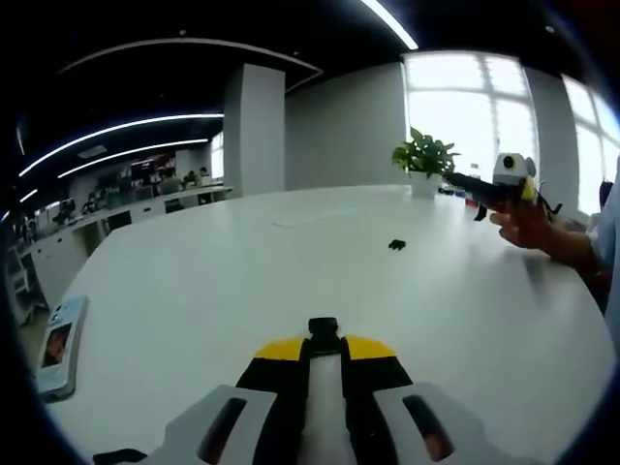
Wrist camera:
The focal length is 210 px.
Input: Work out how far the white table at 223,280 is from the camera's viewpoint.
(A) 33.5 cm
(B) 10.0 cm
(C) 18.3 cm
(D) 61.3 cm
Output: (C)
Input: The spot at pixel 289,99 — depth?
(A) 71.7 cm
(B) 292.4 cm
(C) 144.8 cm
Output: (B)
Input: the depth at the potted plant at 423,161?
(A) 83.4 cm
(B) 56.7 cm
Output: (A)
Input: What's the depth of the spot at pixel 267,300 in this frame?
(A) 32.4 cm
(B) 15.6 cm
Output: (B)
